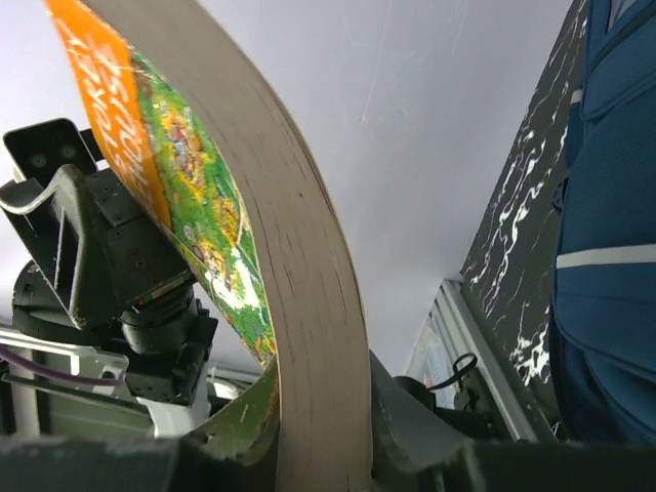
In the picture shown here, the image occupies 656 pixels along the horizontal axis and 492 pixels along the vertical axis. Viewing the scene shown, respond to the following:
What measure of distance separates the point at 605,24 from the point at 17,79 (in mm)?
687

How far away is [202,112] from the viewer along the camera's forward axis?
0.289 feet

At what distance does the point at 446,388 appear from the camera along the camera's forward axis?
55.6 cm

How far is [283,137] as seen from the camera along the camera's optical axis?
94mm

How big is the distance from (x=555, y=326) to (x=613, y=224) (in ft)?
0.35

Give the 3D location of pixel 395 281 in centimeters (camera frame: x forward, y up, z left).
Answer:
(72.7, -5.6, -11.4)

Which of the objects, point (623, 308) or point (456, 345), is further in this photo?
point (456, 345)

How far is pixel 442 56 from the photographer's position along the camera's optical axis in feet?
1.83

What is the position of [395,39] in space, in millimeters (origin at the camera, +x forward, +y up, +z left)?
(549, 291, -87)

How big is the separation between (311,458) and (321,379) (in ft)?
0.06

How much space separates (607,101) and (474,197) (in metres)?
0.41

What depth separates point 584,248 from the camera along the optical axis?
25.1cm

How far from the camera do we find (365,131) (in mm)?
617

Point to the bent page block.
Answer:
(298, 257)

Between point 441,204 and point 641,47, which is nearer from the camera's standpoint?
point 641,47

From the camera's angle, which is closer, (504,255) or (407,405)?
(407,405)

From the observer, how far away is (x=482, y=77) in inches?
22.38

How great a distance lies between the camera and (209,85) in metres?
0.09
